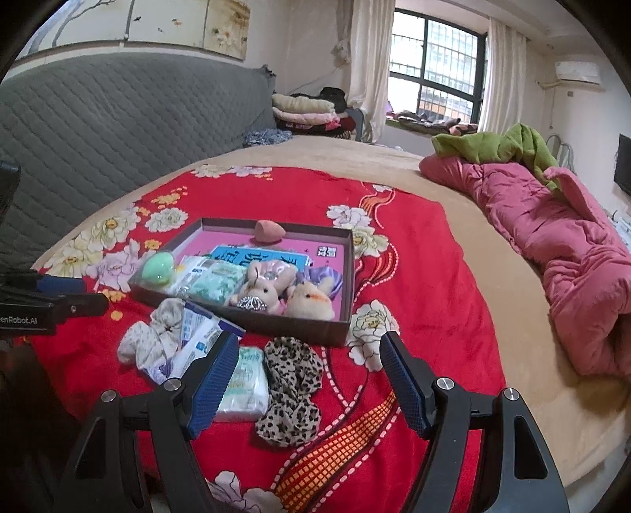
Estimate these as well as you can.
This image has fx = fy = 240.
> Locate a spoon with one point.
No spoon in view, so I can't say.
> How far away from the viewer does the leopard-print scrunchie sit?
194 millimeters
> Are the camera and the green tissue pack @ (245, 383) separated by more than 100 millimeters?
Yes
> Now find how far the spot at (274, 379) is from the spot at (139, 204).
580 millimeters
